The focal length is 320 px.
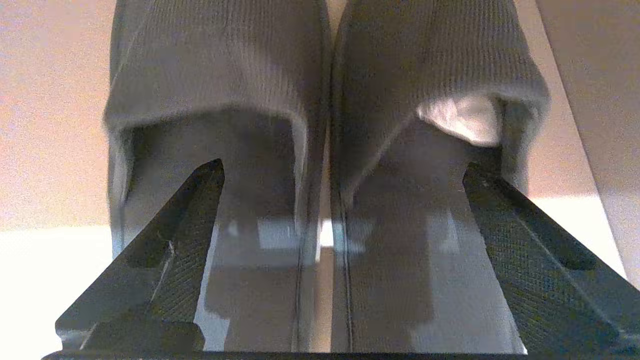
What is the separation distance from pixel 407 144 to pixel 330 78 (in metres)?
0.054

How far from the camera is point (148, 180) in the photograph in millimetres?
147

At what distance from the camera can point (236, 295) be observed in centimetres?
14.1

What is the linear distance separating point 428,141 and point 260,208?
0.090m

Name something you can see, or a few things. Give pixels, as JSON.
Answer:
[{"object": "upright shelf panel", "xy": [590, 75]}, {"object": "slippers", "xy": [225, 70]}]

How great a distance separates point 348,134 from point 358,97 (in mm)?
19

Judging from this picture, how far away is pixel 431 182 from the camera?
0.521 feet

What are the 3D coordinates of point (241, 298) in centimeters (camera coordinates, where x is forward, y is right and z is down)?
(14.1, -3.5, 5.1)

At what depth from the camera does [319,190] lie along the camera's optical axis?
157 mm

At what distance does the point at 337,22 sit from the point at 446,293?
0.507 feet

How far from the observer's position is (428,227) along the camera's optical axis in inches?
6.11

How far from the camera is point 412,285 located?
0.150 metres

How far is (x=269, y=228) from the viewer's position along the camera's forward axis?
14.9 cm

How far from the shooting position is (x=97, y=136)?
0.491ft

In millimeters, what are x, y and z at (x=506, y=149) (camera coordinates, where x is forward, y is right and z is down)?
(165, 96, -17)
